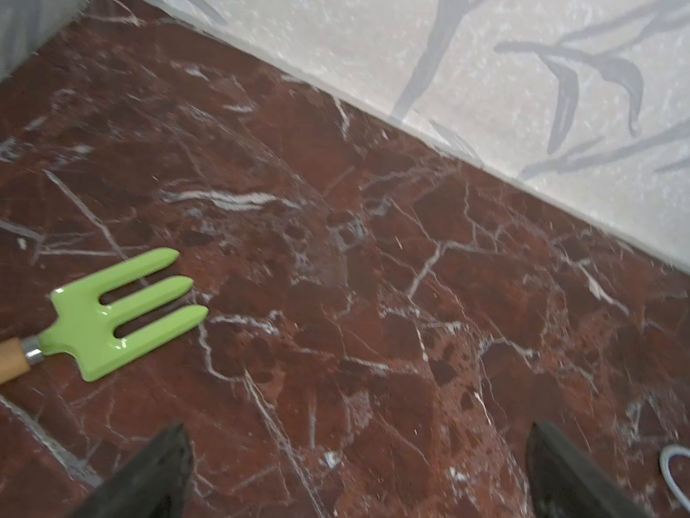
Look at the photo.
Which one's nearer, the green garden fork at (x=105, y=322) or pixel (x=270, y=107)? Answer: the green garden fork at (x=105, y=322)
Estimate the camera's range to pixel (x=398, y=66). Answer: 46.0 cm
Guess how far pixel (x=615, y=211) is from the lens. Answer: 56.8 cm
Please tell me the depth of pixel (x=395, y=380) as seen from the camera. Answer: 35.7 cm
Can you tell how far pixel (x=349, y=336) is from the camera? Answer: 35.9 cm
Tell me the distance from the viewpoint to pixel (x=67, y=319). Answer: 28.5 cm
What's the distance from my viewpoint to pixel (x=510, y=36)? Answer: 40.3 cm
